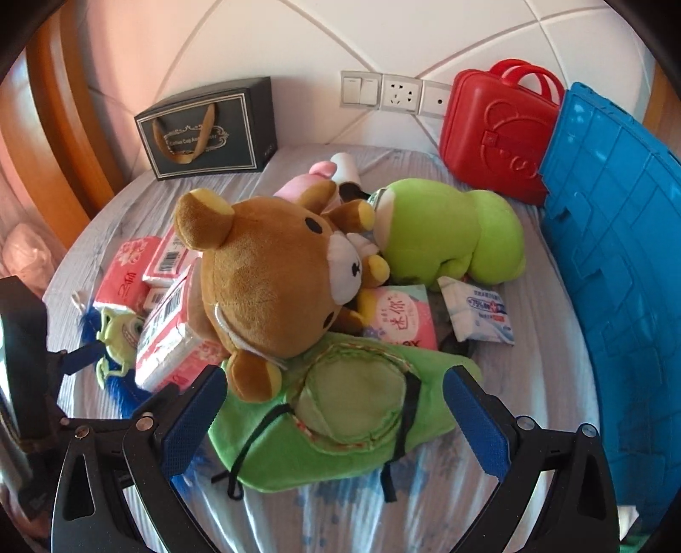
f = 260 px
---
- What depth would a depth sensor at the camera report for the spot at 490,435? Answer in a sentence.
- I'd say 64mm.
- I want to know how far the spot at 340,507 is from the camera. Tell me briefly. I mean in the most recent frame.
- Looks like 177mm.
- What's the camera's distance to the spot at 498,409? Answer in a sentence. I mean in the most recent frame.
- The depth is 71mm.
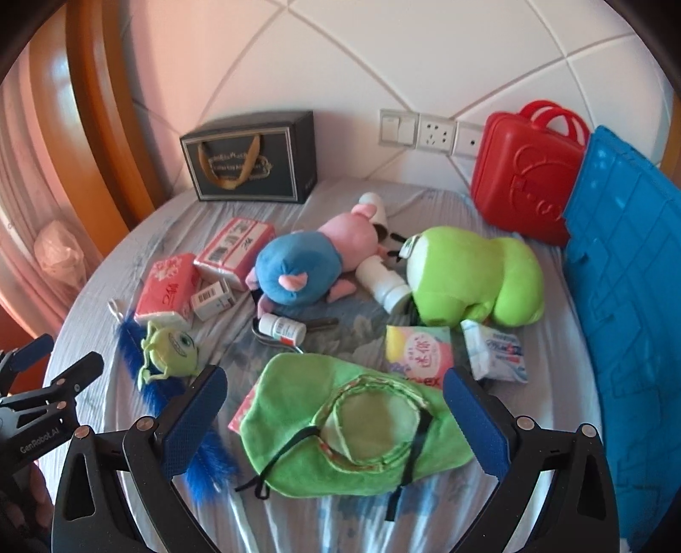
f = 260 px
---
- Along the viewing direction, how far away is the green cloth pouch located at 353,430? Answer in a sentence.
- The green cloth pouch located at 353,430 sits about 191mm away.
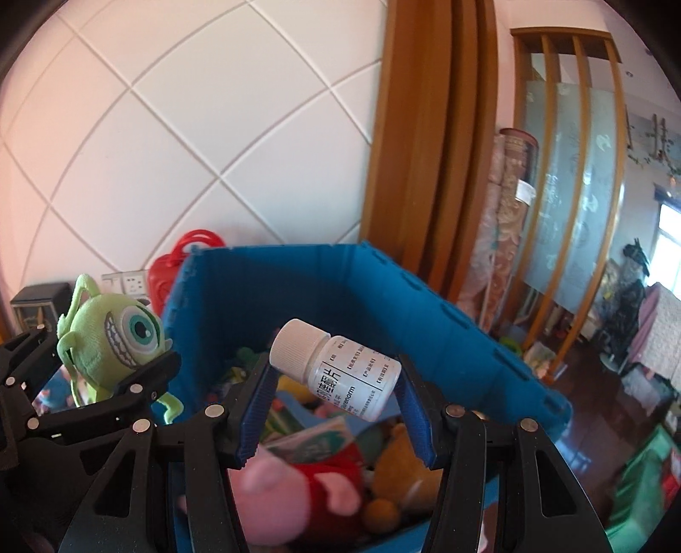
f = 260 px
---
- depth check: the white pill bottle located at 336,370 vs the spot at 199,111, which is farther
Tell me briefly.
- Probably the spot at 199,111.
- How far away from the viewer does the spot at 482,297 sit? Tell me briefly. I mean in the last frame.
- Around 1057mm.
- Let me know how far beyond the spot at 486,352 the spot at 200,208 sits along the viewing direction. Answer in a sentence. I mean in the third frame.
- The gap is 340mm.
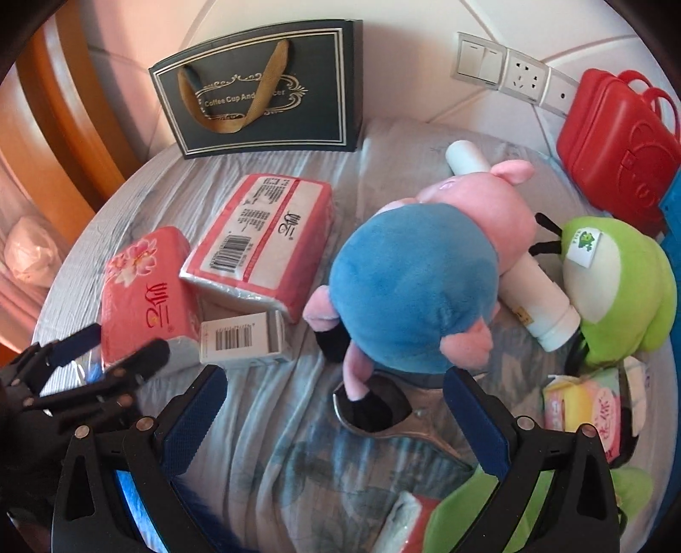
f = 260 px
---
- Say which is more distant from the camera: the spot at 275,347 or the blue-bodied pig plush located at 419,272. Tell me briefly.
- Looks like the spot at 275,347.
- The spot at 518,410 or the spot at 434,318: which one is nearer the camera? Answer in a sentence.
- The spot at 434,318 is closer to the camera.
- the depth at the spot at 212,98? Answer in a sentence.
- I'd estimate 241mm.
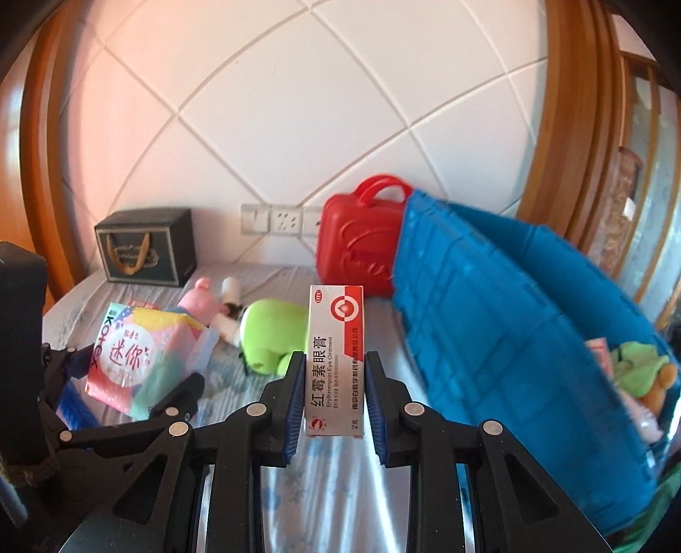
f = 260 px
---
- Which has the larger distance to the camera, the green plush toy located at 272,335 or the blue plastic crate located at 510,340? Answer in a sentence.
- The green plush toy is deeper.
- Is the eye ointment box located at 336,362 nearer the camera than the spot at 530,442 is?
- yes
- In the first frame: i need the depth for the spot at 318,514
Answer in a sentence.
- The depth is 172mm.
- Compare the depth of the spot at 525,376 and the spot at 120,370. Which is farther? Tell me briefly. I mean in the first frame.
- Probably the spot at 525,376.
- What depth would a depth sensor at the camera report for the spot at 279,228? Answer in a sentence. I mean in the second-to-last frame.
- It's 177mm away.
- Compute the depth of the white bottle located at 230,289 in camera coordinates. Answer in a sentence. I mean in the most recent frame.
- The camera is 552mm from the white bottle located at 230,289.
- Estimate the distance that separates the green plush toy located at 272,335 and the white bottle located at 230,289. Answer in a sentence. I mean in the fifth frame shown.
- My estimate is 214mm.
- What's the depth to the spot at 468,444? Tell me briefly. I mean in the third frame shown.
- 57mm from the camera.
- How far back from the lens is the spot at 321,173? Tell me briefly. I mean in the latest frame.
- 613mm.
